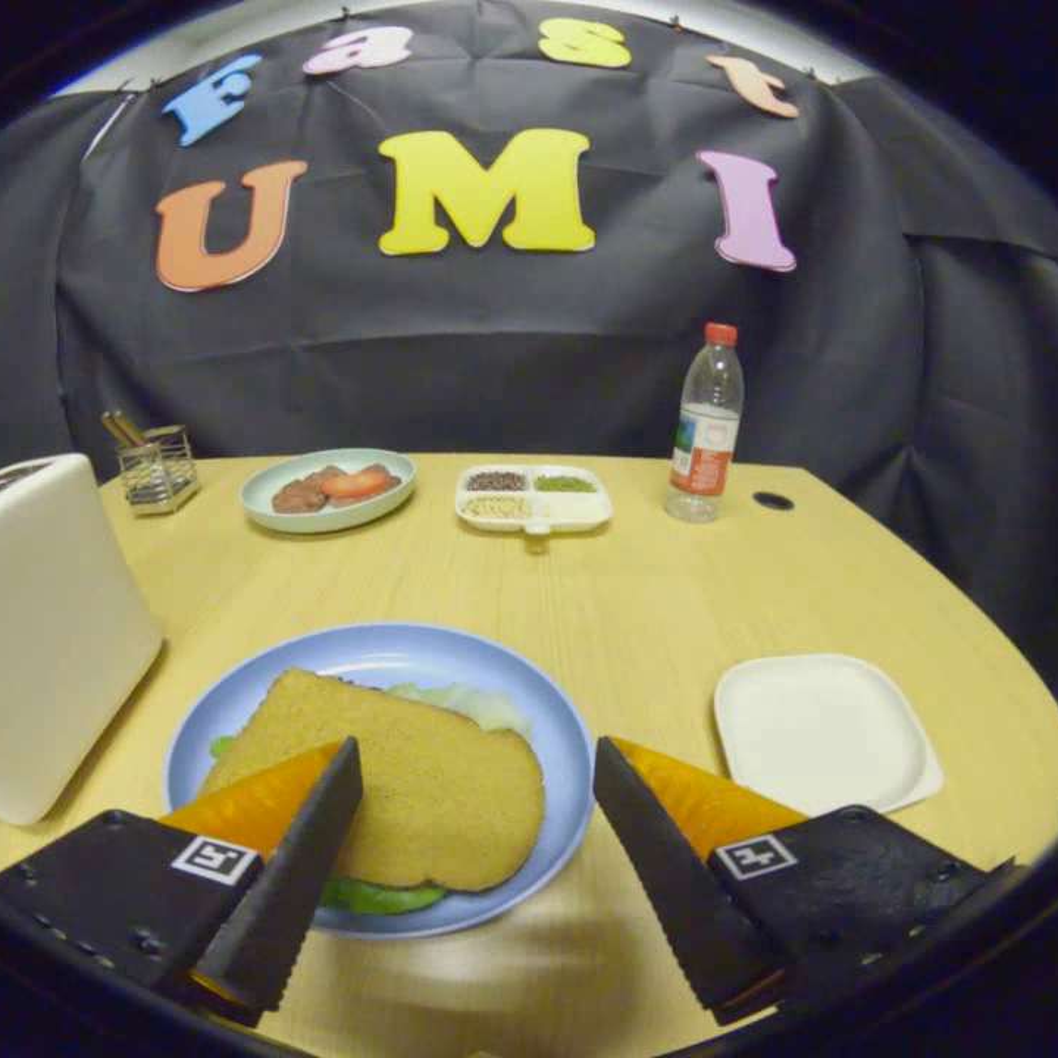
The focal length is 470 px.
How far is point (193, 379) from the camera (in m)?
0.69
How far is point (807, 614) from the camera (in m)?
0.32
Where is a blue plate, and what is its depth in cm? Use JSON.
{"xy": [384, 656], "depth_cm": 26.6}
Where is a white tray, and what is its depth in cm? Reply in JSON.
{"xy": [560, 512], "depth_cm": 47.2}
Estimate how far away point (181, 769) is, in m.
0.16
